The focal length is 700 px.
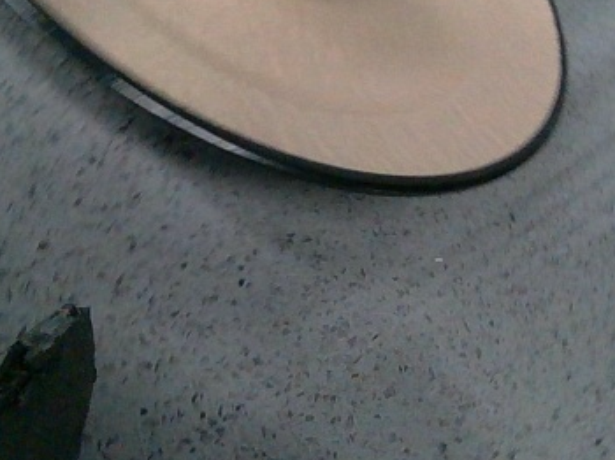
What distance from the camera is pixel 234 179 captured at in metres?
0.212

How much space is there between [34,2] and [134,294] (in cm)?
7.5

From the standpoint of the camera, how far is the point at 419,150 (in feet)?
0.618

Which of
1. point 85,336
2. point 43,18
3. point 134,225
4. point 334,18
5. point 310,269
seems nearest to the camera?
point 85,336

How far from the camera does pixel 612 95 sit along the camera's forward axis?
0.365 meters

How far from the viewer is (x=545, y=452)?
0.734 ft

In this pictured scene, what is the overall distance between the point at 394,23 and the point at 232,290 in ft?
0.395

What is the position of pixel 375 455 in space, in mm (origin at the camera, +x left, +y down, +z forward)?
(-18, 60, 193)

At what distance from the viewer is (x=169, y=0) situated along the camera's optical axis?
0.200m

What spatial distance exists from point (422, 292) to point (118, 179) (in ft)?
0.336

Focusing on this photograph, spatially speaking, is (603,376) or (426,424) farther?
(603,376)

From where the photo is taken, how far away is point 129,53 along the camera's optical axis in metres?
0.152

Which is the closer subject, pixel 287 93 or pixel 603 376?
pixel 287 93

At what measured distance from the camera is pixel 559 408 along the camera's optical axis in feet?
0.774

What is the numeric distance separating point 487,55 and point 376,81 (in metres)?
0.048

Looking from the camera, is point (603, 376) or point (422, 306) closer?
point (422, 306)

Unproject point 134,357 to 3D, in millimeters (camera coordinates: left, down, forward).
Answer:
(42, 31, 172)

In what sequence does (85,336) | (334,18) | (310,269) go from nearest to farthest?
(85,336)
(310,269)
(334,18)

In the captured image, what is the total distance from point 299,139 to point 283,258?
51 mm

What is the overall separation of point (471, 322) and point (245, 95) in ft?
0.372

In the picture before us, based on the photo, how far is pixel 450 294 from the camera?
9.27 inches

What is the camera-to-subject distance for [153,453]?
16.4 centimetres

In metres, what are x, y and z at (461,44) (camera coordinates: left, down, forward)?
(-0.055, -0.067, 0.247)
